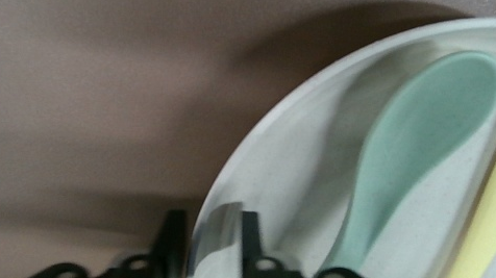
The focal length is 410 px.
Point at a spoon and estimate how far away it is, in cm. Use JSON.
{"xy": [422, 125], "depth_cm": 13.6}
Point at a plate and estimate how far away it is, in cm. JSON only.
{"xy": [286, 146], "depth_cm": 15.0}
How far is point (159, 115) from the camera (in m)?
0.150
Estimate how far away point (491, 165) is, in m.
0.171
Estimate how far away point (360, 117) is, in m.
0.150
